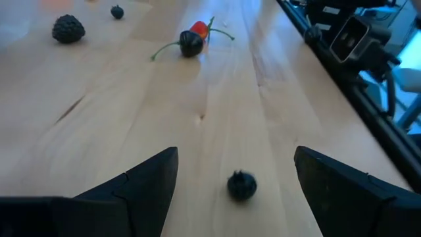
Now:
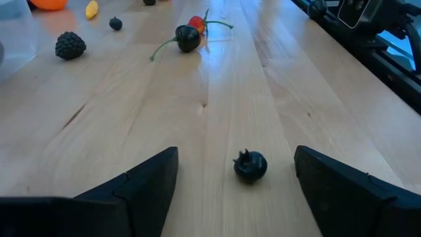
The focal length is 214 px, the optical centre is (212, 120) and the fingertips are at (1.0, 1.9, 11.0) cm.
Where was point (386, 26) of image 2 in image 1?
[369, 67]
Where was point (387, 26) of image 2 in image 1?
[370, 67]
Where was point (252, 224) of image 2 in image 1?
out of view
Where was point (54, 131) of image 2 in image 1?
[49, 122]
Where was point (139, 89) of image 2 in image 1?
[138, 89]
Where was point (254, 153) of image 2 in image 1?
[246, 175]
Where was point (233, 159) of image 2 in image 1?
[227, 176]
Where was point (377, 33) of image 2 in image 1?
[360, 70]
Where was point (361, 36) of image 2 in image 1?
[347, 71]
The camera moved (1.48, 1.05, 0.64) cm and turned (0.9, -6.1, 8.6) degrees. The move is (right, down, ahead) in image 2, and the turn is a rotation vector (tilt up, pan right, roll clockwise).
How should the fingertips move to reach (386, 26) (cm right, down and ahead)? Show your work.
Match in image 1: (369, 67)
Lens distortion: small
Corrected for the turn = (369, 67) rotated by (-0.9, 6.1, -8.6) degrees = (395, 39)
Shift in y = 39 − 26 = 13 px
Pixels from centre = 39 − 120 = -81 px
Depth = (focal length × move down − pixels from centre × move ahead) ÷ shift = (214 × 1.05 − (-81) × 0.64) ÷ 13 = (224.7 − (-51.84)) ÷ 13 = 276.54 ÷ 13 = 21.3 cm
Right of the camera ≈ 17.6 cm
Down from the camera ≈ -9.5 cm
Offset = (right, down, depth) − fingertips = (17.6, -9.5, 21.3) − (1.0, 1.9, 11.0) = (16.6, -11.4, 10.3) cm
Between the fingers? no
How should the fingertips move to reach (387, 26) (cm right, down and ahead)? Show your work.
Match in image 1: (370, 67)
Lens distortion: small
Corrected for the turn = (370, 67) rotated by (-0.9, 6.1, -8.6) degrees = (397, 39)
Shift in y = 39 − 26 = 13 px
Pixels from centre = 39 − 120 = -81 px
Depth = (focal length × move down − pixels from centre × move ahead) ÷ shift = (214 × 1.05 − (-81) × 0.64) ÷ 13 = (224.7 − (-51.84)) ÷ 13 = 276.54 ÷ 13 = 21.3 cm
Right of the camera ≈ 17.6 cm
Down from the camera ≈ -9.6 cm
Offset = (right, down, depth) − fingertips = (17.6, -9.6, 21.3) − (1.0, 1.9, 11.0) = (16.6, -11.5, 10.3) cm
Between the fingers? no
